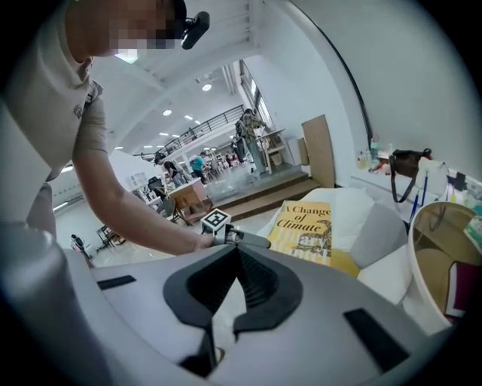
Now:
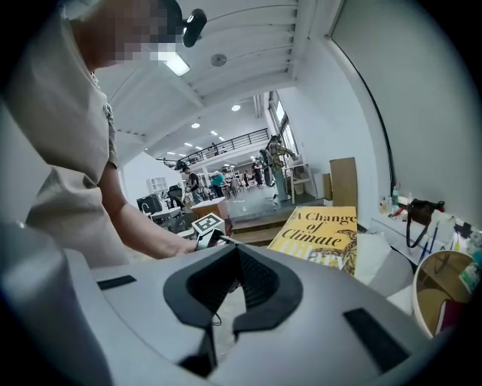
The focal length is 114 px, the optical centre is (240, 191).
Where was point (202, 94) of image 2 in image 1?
[161, 77]
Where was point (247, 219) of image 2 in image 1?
[226, 196]
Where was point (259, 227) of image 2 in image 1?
[238, 201]
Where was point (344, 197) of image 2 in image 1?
[320, 158]
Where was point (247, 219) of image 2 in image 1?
[226, 195]
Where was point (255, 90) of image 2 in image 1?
[217, 63]
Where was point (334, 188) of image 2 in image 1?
[310, 153]
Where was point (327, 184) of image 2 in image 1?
[302, 149]
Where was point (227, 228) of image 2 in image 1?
[209, 209]
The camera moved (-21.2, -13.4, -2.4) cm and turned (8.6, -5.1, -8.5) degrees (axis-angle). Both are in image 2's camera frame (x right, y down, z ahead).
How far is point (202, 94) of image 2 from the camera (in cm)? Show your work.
In image 1: (161, 77)
Lens distortion: too large to triangulate
Estimated depth ≈ 152.6 cm
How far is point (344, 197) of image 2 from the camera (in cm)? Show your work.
In image 1: (320, 158)
Lens distortion: too large to triangulate
Estimated depth ≈ 120.5 cm
